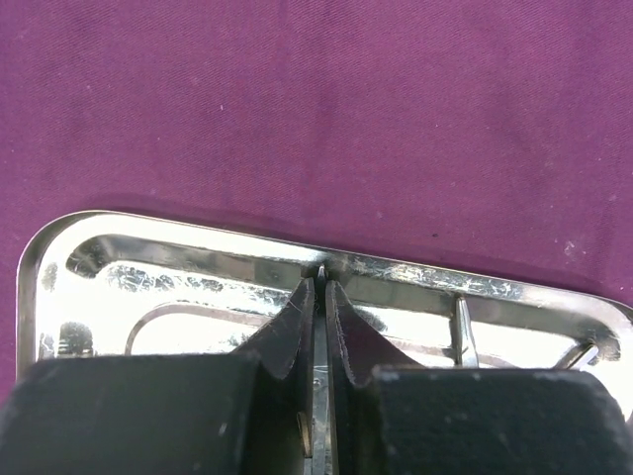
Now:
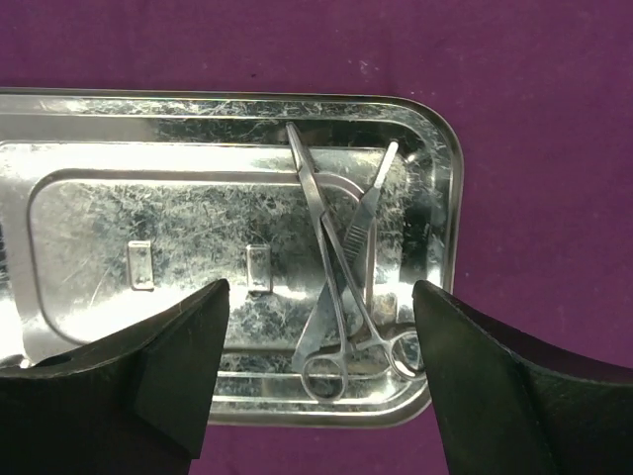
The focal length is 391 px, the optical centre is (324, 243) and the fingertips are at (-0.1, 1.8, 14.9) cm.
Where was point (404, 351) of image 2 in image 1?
out of view
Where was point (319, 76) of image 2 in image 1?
[514, 250]
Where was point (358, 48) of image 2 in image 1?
[570, 229]
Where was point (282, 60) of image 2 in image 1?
[473, 224]
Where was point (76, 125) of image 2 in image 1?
[216, 260]
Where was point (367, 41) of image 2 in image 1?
[583, 222]
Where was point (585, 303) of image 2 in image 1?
out of view
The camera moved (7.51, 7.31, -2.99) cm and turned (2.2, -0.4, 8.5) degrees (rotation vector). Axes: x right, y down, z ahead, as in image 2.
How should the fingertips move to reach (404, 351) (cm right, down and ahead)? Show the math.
In image 1: out of view, so can't triangulate
Estimated depth ≈ 20.1 cm
Right of the camera = (x - centre x) · depth / focal length = (404 - 324) · 20.1 / 391 = 4.1 cm
Down from the camera = (y - centre y) · depth / focal length = (351 - 243) · 20.1 / 391 = 5.6 cm
From the fingertips = (right, down, depth) - fingertips = (4.1, 5.6, 20.1) - (-0.1, 1.8, 14.9) = (4.2, 3.8, 5.2) cm
Between the fingers? no
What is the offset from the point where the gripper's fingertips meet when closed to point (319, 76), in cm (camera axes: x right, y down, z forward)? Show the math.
In image 1: (514, 250)
Lens distortion: small
Corrected for the turn = (514, 250) rotated by (-2.2, 0.4, -8.5) degrees = (517, 237)
Parallax in x = 517 - 319 = 198 px
Pixels from centre = 517 - 324 = 193 px
Depth = (focal length · move right - pixels from centre · move ahead) / parallax = (391 · 7.51 - 193 · (-2.99)) / 198 = (2936.41 - (-577.07)) / 198 = 3513.48 / 198 = 17.7 cm
Right of the camera = (x - centre x) · depth / focal length = (319 - 324) · 17.7 / 391 = -0.2 cm
Down from the camera = (y - centre y) · depth / focal length = (76 - 243) · 17.7 / 391 = -7.6 cm
From the fingertips = (right, down, depth) - fingertips = (-0.2, -7.6, 17.7) - (-0.1, 1.8, 14.9) = (-0.1, -9.4, 2.8) cm
Between the fingers? no
